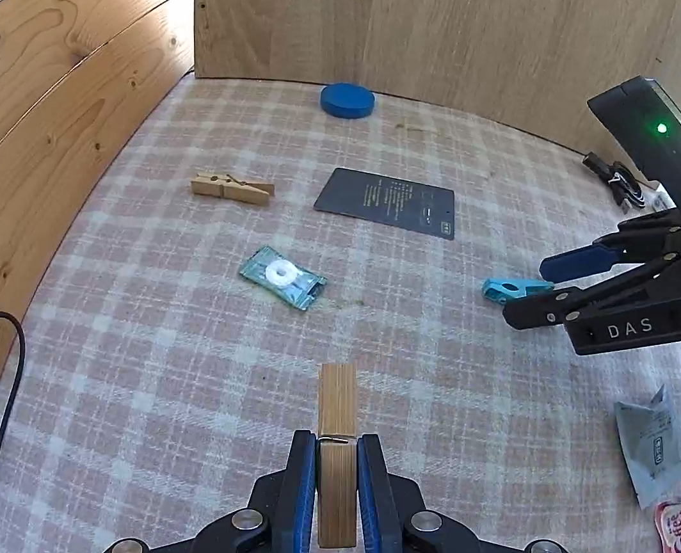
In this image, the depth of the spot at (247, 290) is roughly 228 mm.
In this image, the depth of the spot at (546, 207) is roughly 306 mm.
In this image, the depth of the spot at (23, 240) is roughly 196 mm.
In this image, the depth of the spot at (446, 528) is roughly 69 mm.
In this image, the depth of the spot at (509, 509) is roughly 172 mm.
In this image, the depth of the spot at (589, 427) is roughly 202 mm.
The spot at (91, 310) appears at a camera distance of 210 mm.
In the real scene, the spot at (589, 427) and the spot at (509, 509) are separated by 80 mm, point to point.
